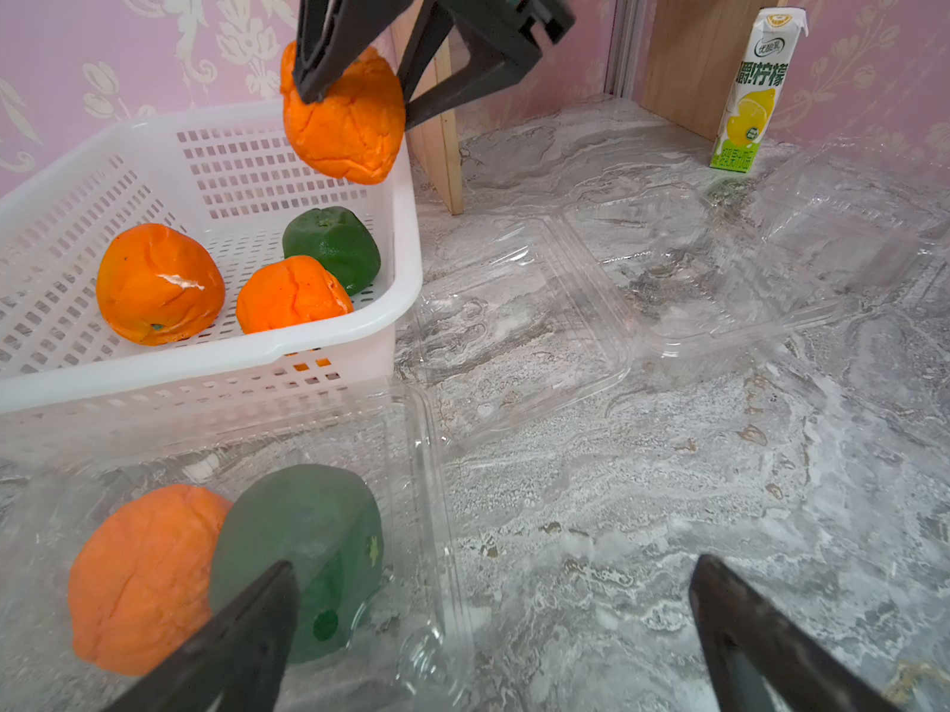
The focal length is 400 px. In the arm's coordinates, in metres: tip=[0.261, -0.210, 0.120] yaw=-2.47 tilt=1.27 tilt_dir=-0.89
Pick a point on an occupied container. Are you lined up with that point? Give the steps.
Occupied container: at (433, 524)
Spot straight below the gripper: (503, 673)
Error right in the picture: about -0.037 m
Error up in the picture: about 0.061 m
Picture right, in the arm's axes = (cos(yaw), sin(yaw)) = (cos(-2.47), sin(-2.47)) = (-0.783, -0.622)
Picture up, in the arm's axes = (-sin(yaw), cos(yaw)) = (0.622, -0.783)
Move = error right * picture right + error up * picture up = -0.037 * (-0.783, -0.622) + 0.061 * (0.622, -0.783) = (0.067, -0.025) m
Goal = tip + move = (0.261, -0.210) + (0.067, -0.025) = (0.328, -0.235) m
Distance to move = sqrt(0.067^2 + (-0.025)^2) = 0.072 m
Lined up (within 0.02 m)? 0.072 >= 0.02, so no
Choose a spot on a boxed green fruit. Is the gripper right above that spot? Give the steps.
Boxed green fruit: at (306, 530)
Spot straight below the gripper: (503, 673)
Error right in the picture: about -0.075 m
Error up in the picture: about 0.033 m
Picture right, in the arm's axes = (cos(yaw), sin(yaw)) = (cos(-2.47), sin(-2.47)) = (-0.783, -0.622)
Picture up, in the arm's axes = (-sin(yaw), cos(yaw)) = (0.622, -0.783)
Move = error right * picture right + error up * picture up = -0.075 * (-0.783, -0.622) + 0.033 * (0.622, -0.783) = (0.079, 0.021) m
Goal = tip + move = (0.261, -0.210) + (0.079, 0.021) = (0.340, -0.189) m
Distance to move = sqrt(0.079^2 + 0.021^2) = 0.082 m
Lined up (within 0.02 m)? 0.082 >= 0.02, so no
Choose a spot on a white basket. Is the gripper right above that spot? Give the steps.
White basket: at (114, 377)
Spot straight below the gripper: (503, 673)
Error right in the picture: about -0.147 m
Error up in the picture: about 0.071 m
Picture right, in the arm's axes = (cos(yaw), sin(yaw)) = (cos(-2.47), sin(-2.47)) = (-0.783, -0.622)
Picture up, in the arm's axes = (-sin(yaw), cos(yaw)) = (0.622, -0.783)
Move = error right * picture right + error up * picture up = -0.147 * (-0.783, -0.622) + 0.071 * (0.622, -0.783) = (0.159, 0.036) m
Goal = tip + move = (0.261, -0.210) + (0.159, 0.036) = (0.420, -0.174) m
Distance to move = sqrt(0.159^2 + 0.036^2) = 0.163 m
Lined up (within 0.02 m)? 0.163 >= 0.02, so no
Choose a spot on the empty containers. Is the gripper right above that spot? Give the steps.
Empty containers: at (620, 364)
Spot straight below the gripper: (503, 673)
Error right in the picture: about 0.087 m
Error up in the picture: about 0.167 m
Picture right, in the arm's axes = (cos(yaw), sin(yaw)) = (cos(-2.47), sin(-2.47)) = (-0.783, -0.622)
Picture up, in the arm's axes = (-sin(yaw), cos(yaw)) = (0.622, -0.783)
Move = error right * picture right + error up * picture up = 0.087 * (-0.783, -0.622) + 0.167 * (0.622, -0.783) = (0.036, -0.185) m
Goal = tip + move = (0.261, -0.210) + (0.036, -0.185) = (0.297, -0.395) m
Distance to move = sqrt(0.036^2 + (-0.185)^2) = 0.188 m
Lined up (within 0.02 m)? 0.188 >= 0.02, so no
